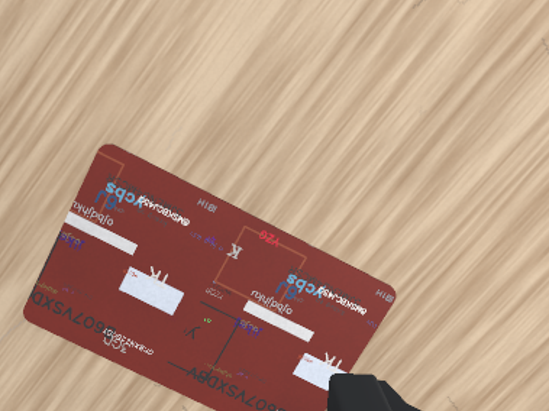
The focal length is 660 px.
### Judging by depth only, is the spot at pixel column 472, row 375 nearer to the viewer than the spot at pixel column 74, row 55? Yes or no?
no

### Looking at this photo, what's the depth of the spot at pixel column 333, row 19 in millimeters?
159 mm

### Estimate the distance from the camera to the card at column 204, row 297. Use millimeters.
172 mm

